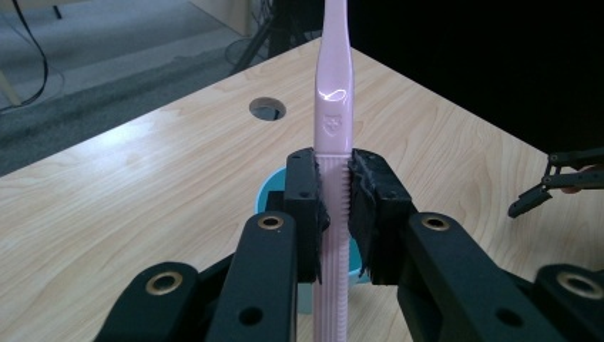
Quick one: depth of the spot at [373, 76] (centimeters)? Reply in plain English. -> Approximately 53.1 cm.
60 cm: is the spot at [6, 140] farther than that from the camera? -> Yes
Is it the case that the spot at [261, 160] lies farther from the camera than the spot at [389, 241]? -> Yes
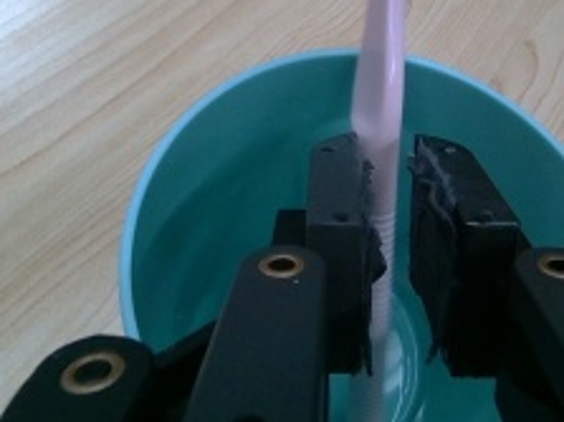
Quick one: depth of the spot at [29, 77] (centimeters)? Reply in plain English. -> Approximately 22.1 cm.
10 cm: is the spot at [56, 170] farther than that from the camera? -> Yes
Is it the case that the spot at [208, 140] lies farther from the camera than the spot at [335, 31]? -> No
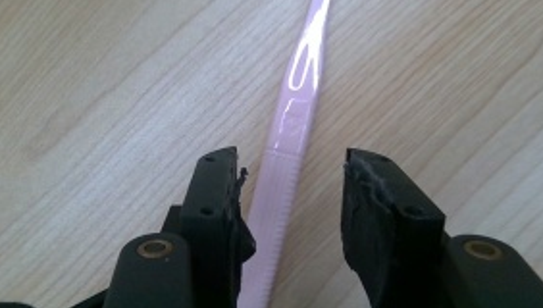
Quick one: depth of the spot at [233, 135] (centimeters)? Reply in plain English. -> Approximately 13.6 cm.
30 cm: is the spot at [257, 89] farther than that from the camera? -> No
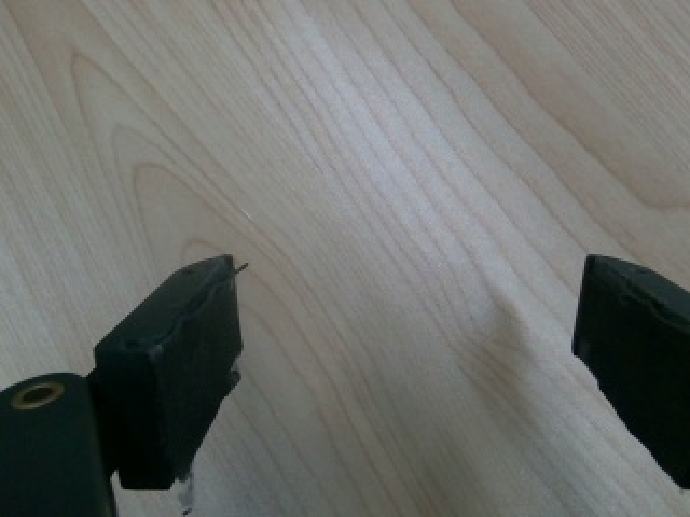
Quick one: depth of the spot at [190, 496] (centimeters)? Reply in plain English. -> Approximately 12.6 cm.
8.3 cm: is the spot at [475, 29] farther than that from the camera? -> Yes
